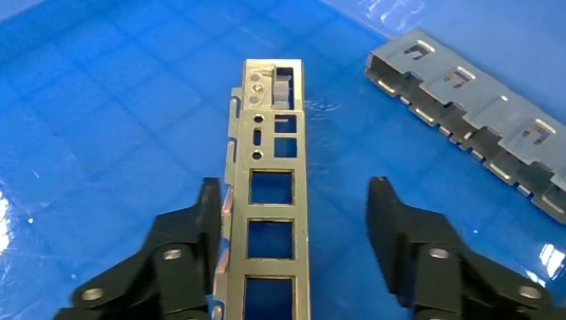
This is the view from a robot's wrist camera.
blue bin visible - yes
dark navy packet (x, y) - not in frame
